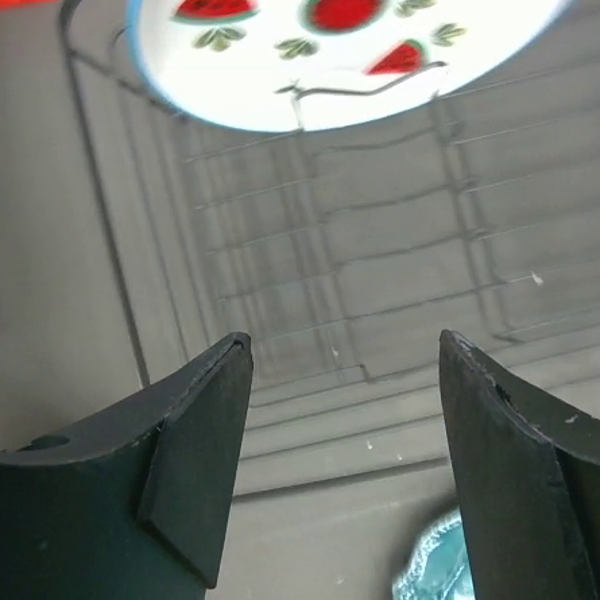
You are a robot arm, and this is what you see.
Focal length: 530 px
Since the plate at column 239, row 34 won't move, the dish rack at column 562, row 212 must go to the left in the image to meet it.
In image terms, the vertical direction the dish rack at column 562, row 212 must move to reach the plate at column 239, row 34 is up.
